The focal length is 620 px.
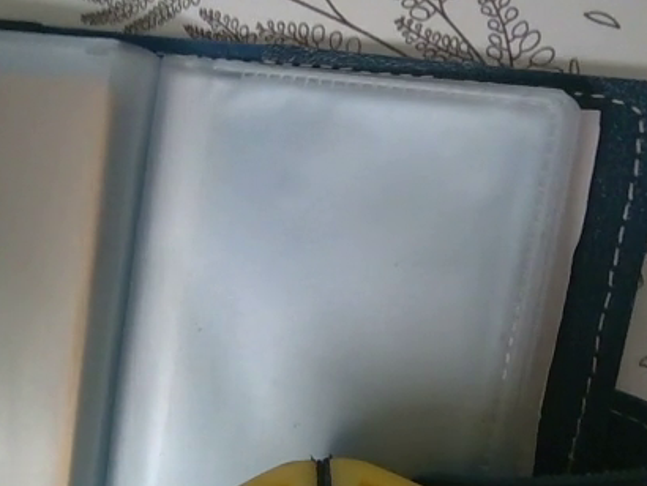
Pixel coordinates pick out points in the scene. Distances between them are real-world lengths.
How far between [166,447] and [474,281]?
2.11 inches

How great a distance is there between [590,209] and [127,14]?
0.271ft

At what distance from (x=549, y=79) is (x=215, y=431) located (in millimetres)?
70

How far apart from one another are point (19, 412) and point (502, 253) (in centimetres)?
7.8

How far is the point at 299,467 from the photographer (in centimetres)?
8.6

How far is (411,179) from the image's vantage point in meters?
0.083

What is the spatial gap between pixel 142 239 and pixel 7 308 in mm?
25

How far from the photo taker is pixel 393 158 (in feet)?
0.273

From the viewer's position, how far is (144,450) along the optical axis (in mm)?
96

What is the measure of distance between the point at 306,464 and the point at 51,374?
4.3 cm

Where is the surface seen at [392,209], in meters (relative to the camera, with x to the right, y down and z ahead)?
(0.009, -0.005, 0.084)

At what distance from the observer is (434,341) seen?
0.083 meters

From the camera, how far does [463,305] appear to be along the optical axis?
0.082m

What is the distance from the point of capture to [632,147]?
7.9cm

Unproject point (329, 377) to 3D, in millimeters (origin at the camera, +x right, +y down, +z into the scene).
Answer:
(1, 19, 88)

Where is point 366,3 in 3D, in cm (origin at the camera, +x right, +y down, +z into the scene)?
(0.7, -3.7, 9.7)

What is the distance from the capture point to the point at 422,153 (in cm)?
8.2

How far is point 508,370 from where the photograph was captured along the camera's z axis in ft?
0.264
